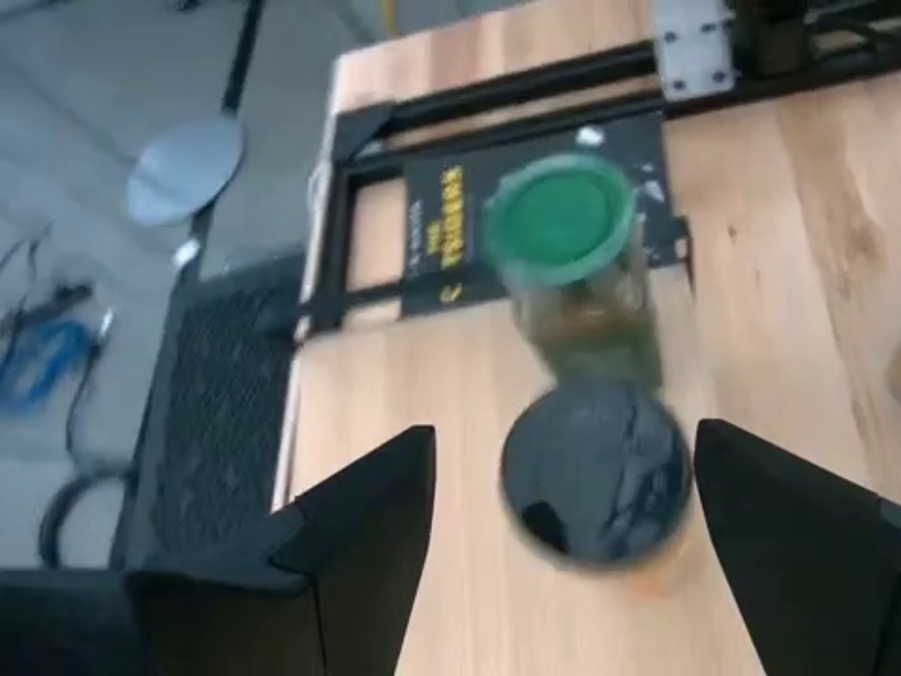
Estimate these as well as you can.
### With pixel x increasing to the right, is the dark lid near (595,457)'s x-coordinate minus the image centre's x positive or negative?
Positive

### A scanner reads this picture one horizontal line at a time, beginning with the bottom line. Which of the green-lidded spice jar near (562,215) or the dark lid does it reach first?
The dark lid

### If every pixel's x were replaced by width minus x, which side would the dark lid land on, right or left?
Left

